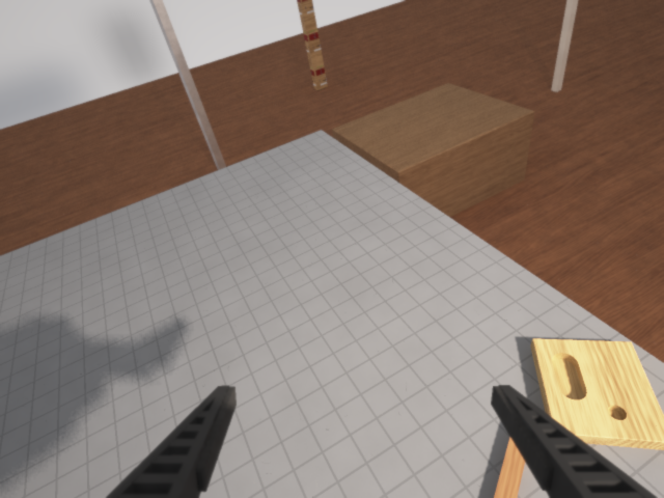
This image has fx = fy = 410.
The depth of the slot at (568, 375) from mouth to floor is 8 millimeters.
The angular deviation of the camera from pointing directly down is 50 deg.
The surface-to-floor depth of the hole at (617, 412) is 7 millimeters.
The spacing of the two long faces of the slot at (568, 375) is 18 millimeters.
